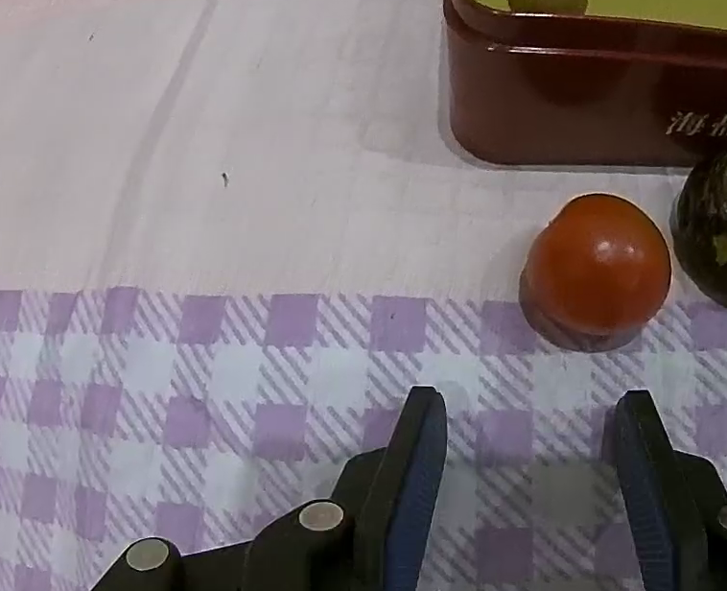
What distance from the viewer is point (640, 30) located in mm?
101

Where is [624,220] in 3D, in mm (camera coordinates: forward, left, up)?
(113, -54, 16)

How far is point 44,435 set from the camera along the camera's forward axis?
0.490 feet

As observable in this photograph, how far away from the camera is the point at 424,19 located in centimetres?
17.3

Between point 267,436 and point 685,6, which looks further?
point 685,6

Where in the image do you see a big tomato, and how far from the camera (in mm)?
(598, 265), 111 mm

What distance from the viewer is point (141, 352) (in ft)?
0.495

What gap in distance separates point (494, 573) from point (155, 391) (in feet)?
0.305

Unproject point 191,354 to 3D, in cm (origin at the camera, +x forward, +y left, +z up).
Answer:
(14.8, 4.5, -1.5)

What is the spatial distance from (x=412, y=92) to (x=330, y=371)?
8.2 cm

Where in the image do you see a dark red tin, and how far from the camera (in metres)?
[621, 121], 0.127 metres

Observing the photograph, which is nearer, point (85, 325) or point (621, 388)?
point (621, 388)

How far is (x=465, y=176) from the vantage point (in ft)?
0.495

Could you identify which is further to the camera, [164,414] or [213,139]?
[213,139]

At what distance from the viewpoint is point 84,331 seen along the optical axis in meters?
0.157

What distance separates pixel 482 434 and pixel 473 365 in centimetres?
1.6

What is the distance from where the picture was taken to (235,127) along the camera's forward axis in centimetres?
17.1

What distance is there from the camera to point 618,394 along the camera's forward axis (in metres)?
0.125

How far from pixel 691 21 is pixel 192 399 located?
0.624ft
